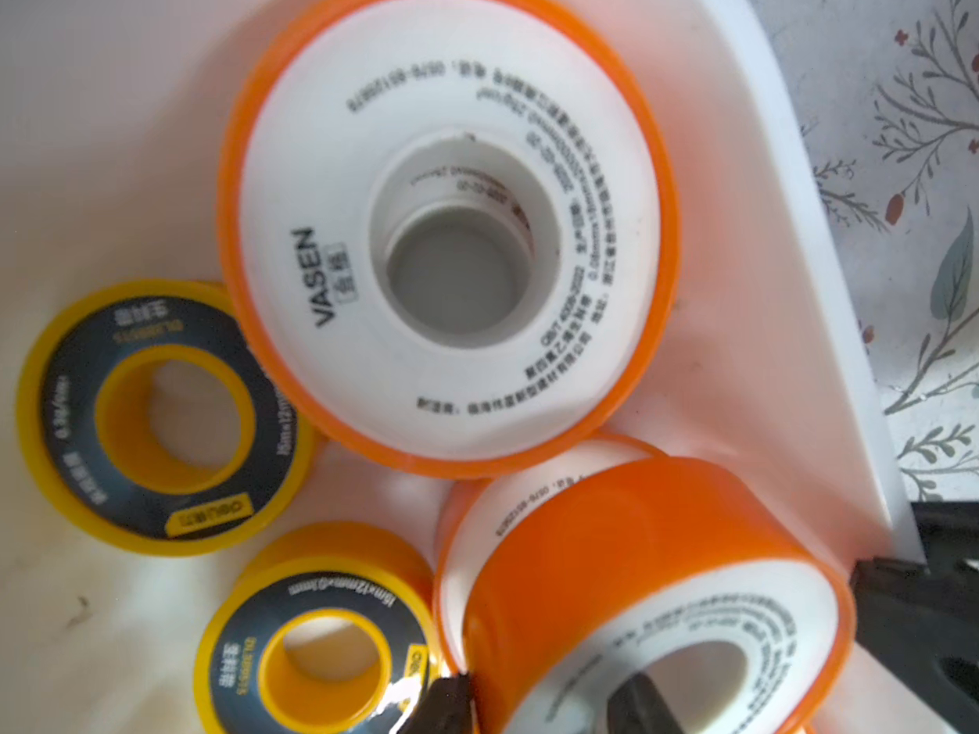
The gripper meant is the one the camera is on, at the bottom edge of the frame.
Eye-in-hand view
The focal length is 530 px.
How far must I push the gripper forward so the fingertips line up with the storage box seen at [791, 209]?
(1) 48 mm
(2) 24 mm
2

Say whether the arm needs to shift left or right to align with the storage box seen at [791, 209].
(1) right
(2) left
1

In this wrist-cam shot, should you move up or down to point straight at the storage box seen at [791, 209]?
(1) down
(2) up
2

